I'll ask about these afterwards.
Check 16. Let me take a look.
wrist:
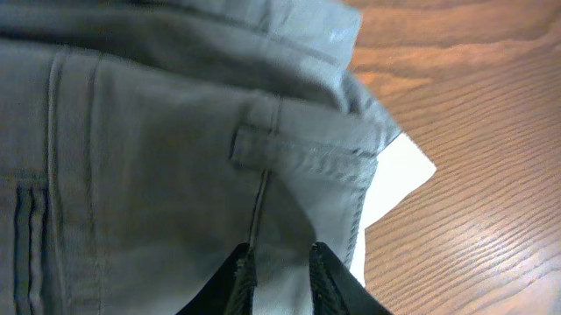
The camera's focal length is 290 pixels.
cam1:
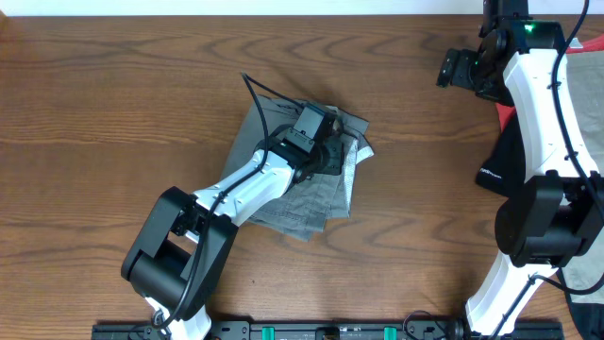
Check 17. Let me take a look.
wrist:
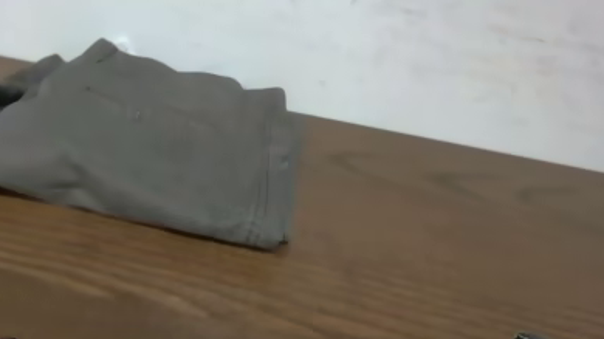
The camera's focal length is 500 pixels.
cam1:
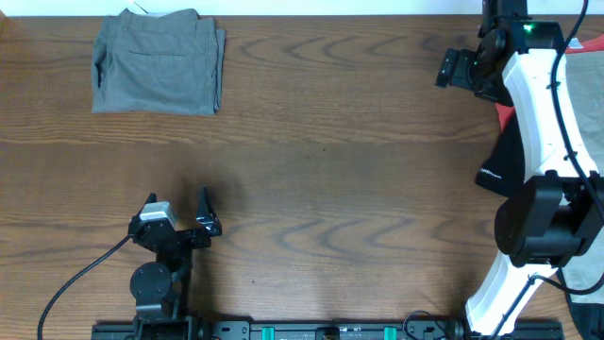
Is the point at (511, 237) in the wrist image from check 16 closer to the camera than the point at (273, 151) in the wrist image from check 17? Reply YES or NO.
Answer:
YES
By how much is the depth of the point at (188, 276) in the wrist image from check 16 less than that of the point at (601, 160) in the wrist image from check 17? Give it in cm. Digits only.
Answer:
54.7
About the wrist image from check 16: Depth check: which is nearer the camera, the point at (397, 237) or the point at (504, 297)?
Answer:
point at (397, 237)
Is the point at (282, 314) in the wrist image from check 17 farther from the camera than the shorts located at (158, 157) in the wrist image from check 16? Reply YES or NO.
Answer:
YES
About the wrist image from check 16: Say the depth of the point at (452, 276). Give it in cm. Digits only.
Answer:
18.9
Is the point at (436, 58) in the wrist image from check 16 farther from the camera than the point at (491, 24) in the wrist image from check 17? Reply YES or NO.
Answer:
NO
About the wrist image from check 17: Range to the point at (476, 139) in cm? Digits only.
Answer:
64.1
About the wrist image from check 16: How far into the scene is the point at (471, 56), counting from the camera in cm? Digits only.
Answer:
20.2
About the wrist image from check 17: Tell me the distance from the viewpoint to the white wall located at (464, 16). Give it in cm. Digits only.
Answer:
56.6
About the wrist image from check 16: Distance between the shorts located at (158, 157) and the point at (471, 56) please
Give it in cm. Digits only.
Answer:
21.9
